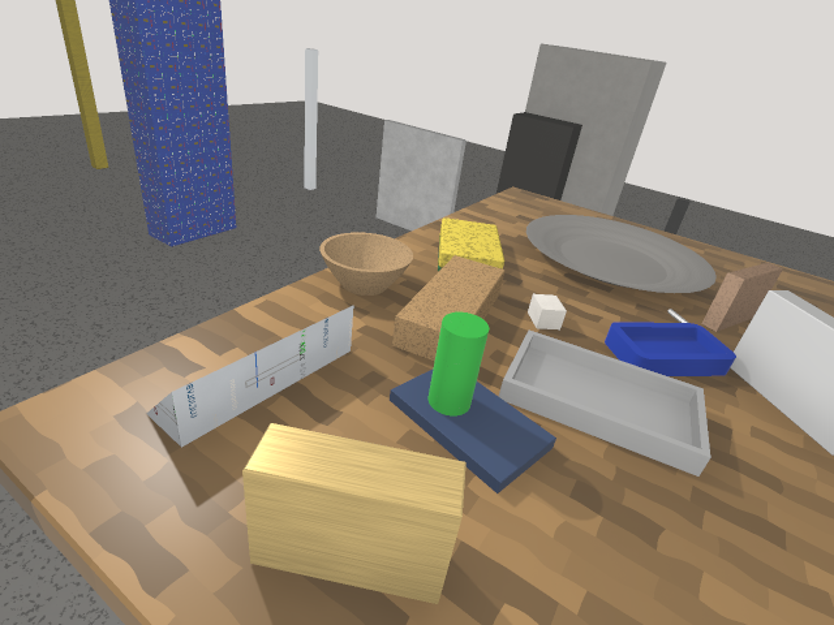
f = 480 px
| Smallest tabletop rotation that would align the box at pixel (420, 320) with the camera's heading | 19 deg |
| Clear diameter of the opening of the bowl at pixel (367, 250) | 8 centimeters |
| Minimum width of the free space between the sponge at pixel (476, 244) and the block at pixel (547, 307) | 6 centimeters |
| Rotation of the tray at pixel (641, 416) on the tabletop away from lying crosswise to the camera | 25 deg |
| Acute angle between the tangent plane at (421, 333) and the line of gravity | 0 deg |
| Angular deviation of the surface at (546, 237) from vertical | 71 deg |
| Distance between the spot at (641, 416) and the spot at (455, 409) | 14 centimeters |
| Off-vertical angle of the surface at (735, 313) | 0 deg |
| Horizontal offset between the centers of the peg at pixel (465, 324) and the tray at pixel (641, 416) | 12 centimeters |
